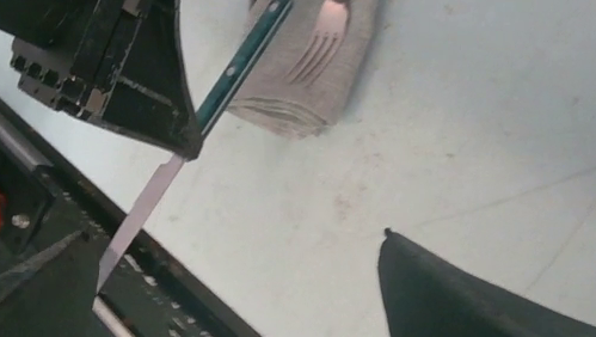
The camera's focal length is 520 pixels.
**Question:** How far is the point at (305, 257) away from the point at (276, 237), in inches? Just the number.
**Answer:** 1.0

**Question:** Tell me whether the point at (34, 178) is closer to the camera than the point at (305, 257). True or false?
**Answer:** false

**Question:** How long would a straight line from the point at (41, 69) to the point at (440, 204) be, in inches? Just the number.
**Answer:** 9.0

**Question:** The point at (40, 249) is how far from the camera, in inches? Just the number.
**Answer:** 17.7

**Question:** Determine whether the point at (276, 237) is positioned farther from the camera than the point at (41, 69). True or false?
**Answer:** true

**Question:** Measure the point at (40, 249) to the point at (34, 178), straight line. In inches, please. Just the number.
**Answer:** 2.6

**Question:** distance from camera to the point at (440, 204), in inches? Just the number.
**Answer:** 12.4

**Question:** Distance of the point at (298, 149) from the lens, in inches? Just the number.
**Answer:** 14.1

